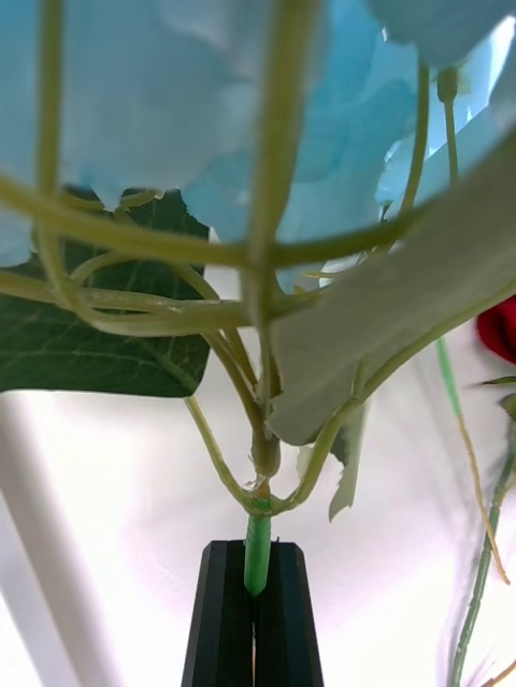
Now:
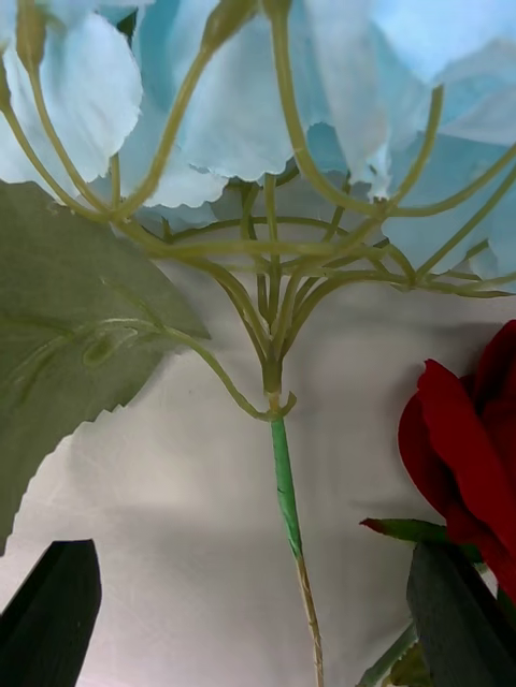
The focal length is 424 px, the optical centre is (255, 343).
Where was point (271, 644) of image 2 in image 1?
[437, 497]
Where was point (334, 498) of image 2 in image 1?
[451, 388]
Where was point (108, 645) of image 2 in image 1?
[344, 533]
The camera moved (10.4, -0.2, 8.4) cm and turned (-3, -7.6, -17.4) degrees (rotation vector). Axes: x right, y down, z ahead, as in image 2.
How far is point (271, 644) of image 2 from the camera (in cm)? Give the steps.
Same point in image 1: (437, 497)
Lens distortion: too large to triangulate
Depth by eye ≈ 15.8 cm
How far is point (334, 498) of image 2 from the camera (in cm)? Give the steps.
Same point in image 1: (451, 388)
Lens distortion: small
With the camera's turn undone = (451, 388) rotated by (3, 7.6, 17.4) degrees = (500, 437)
Shift in x = 500 - 334 = 166 px
Pixels from centre = 500 - 255 = 245 px
Depth = (focal length × move right - pixels from centre × move ahead) / shift = (424 × 10.4 - 245 × 8.4) / 166 = (4409.6 - 2058) / 166 = 2351.6 / 166 = 14.2 cm
